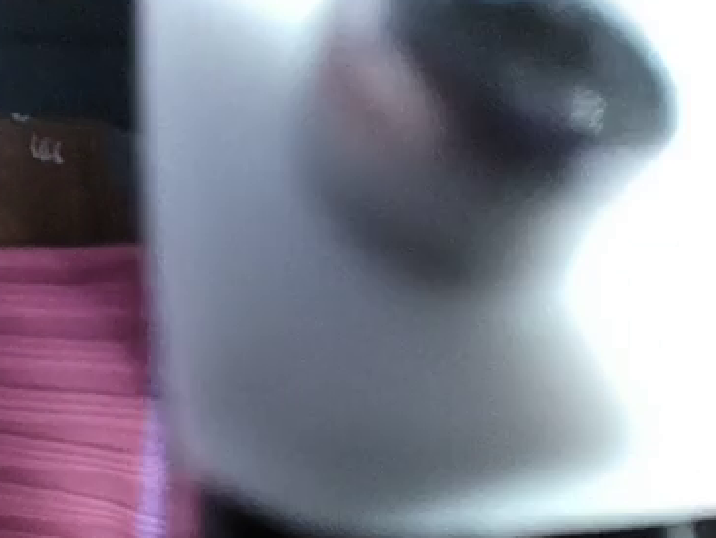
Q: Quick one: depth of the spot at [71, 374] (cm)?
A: 12.9 cm
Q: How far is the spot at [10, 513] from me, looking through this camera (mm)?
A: 119 mm
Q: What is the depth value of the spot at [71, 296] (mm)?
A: 131 mm
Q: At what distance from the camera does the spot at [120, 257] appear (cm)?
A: 13.6 cm
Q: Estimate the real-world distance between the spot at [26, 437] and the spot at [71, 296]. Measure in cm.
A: 3.2 cm
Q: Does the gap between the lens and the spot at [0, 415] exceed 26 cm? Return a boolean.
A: False
